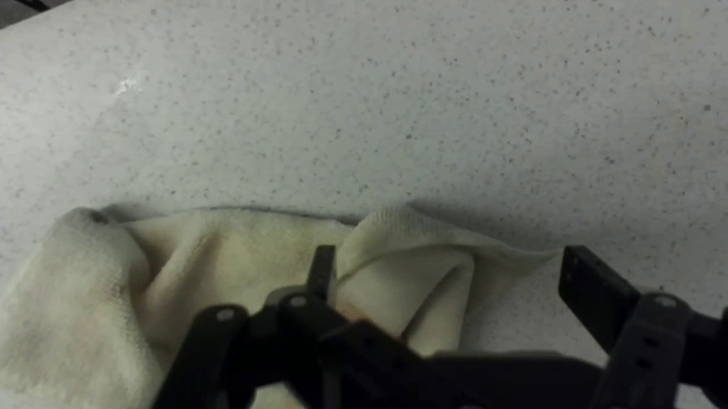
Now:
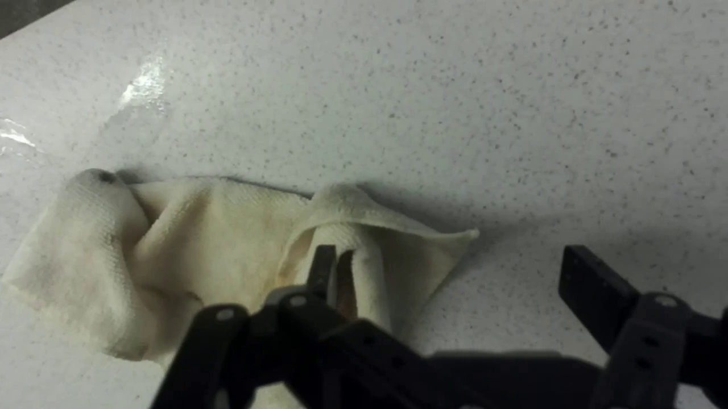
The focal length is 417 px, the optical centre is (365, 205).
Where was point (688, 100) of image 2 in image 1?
[668, 110]
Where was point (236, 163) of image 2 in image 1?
[237, 196]
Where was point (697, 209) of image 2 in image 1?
[680, 203]
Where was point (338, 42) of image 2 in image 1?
[350, 65]
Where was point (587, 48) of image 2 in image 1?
[586, 68]
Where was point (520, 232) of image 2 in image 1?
[535, 239]
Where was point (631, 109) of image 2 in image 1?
[623, 120]
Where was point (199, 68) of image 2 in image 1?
[190, 95]
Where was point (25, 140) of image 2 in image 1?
out of view
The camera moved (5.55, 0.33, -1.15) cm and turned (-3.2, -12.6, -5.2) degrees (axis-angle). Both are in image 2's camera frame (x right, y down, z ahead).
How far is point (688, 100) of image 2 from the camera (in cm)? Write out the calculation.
In image 1: (668, 110)
Lens distortion: small
With the camera's turn undone = (668, 110) rotated by (3.2, 12.6, 5.2) degrees = (856, 100)
Shift in x = 856 - 688 = 168 px
Pixels from centre = 856 - 365 = 491 px
Depth = (focal length * move right - pixels from centre * move ahead) / shift = (417 * 5.55 - 491 * (-1.15)) / 168 = (2314.35 - (-564.65)) / 168 = 2879 / 168 = 17.1 cm
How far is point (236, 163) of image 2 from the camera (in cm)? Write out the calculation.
In image 1: (237, 196)
Lens distortion: small
With the camera's turn undone = (237, 196) rotated by (3.2, 12.6, 5.2) degrees = (334, 166)
Shift in x = 334 - 236 = 98 px
Pixels from centre = 334 - 365 = -31 px
Depth = (focal length * move right - pixels from centre * move ahead) / shift = (417 * 5.55 - (-31) * (-1.15)) / 98 = (2314.35 - 35.65) / 98 = 2278.7 / 98 = 23.3 cm
